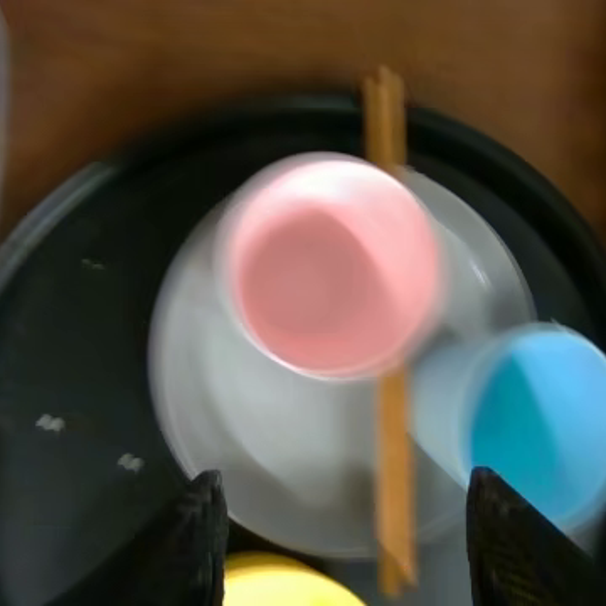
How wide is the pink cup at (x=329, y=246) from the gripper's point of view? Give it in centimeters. Around 7.7 centimeters across.
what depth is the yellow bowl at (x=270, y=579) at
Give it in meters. Its depth is about 0.224 meters.
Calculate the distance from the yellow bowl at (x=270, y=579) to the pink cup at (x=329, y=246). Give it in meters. About 0.140 meters, straight-line.
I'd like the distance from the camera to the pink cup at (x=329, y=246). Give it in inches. Somewhere near 7.6 inches.
